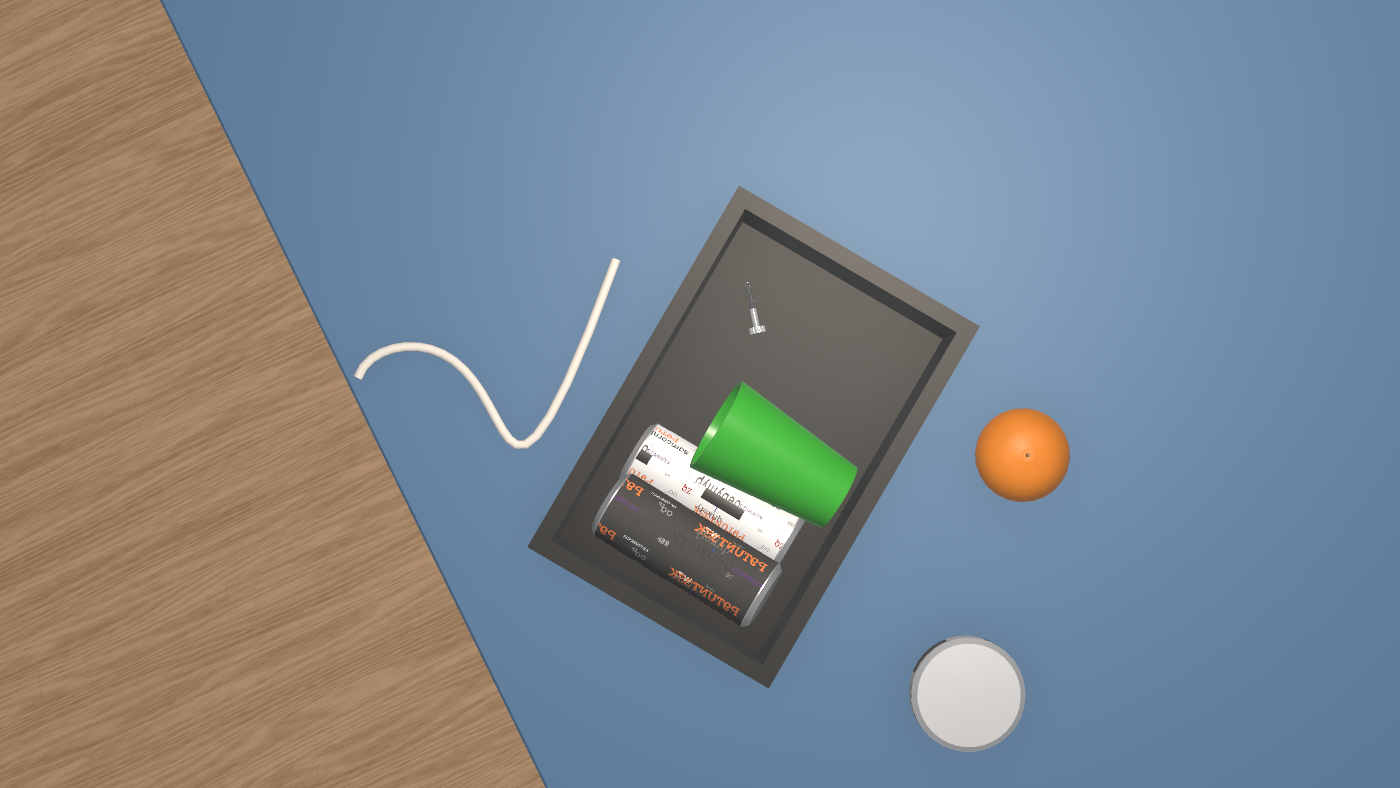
**Which of these two is further from the camera: the spot at column 295, row 455, the cup at column 773, row 458? Answer in a sentence.**
Comparing how far the spot at column 295, row 455 and the cup at column 773, row 458 are from the camera, the farther is the spot at column 295, row 455.

**depth from camera for the can at column 686, row 549
Answer in a sentence.**
From the lens, the can at column 686, row 549 is about 2.00 meters away.

**Depth of the spot at column 745, row 237 from the viewer? Answer in a sentence.**
The camera sees the spot at column 745, row 237 at a depth of 2.12 meters.

**is the bolt at column 753, row 312 more distant from the lens than the spot at column 233, row 717
True or false?**
False

**How much farther off is the spot at column 177, row 780 than the spot at column 741, row 366? Answer in a sentence.**
From the camera, the spot at column 177, row 780 is more distant than the spot at column 741, row 366 by 0.78 meters.

